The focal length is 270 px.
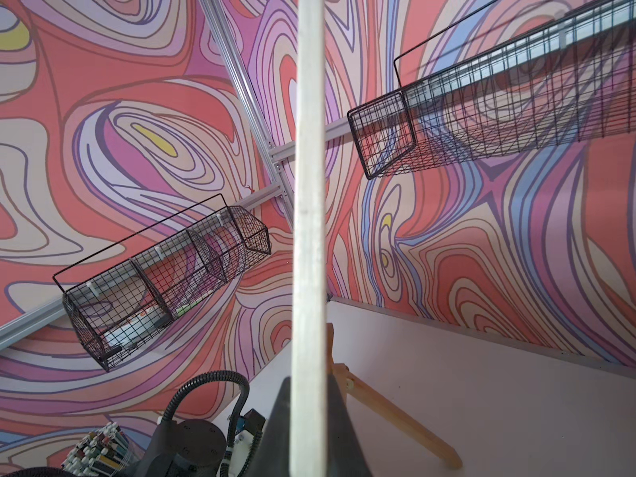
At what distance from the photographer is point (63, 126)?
0.483 meters

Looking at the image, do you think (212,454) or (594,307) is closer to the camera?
(212,454)

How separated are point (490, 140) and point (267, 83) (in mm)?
520

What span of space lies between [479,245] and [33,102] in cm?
84.3

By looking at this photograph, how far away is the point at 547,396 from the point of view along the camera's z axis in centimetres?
41.5

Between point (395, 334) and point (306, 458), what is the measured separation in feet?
2.068

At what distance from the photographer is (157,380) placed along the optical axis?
595 mm

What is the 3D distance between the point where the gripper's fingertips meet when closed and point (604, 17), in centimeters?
43.0

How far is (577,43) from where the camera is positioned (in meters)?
0.298

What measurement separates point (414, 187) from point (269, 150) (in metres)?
0.400

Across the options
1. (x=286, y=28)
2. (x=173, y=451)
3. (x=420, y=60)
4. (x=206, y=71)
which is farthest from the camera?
(x=206, y=71)

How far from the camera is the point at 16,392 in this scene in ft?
1.476

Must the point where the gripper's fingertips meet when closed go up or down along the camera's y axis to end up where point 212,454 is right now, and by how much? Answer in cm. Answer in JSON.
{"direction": "down", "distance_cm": 15.2}

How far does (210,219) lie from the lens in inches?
25.01

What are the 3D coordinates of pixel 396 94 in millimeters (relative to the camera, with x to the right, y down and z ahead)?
(126, -217, 433)

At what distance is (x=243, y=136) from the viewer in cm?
72.1

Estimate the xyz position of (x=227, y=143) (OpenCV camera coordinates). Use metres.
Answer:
(-0.239, -0.231, 0.691)

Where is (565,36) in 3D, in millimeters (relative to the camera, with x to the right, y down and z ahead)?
(270, -206, 299)

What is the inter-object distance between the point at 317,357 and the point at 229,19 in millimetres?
843

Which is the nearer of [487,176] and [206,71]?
[487,176]

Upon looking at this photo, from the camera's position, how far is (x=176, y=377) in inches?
24.50

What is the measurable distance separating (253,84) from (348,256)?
0.508 metres

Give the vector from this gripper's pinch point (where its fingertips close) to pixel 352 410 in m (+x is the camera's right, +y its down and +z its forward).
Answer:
(0.066, 0.253, 0.412)

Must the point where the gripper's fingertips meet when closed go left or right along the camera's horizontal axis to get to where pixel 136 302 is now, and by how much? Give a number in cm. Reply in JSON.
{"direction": "left", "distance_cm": 37.6}

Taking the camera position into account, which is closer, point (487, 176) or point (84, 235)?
point (487, 176)

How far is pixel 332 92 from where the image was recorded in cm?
57.4

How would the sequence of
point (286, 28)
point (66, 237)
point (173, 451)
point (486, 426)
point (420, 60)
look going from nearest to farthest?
point (173, 451), point (486, 426), point (420, 60), point (66, 237), point (286, 28)
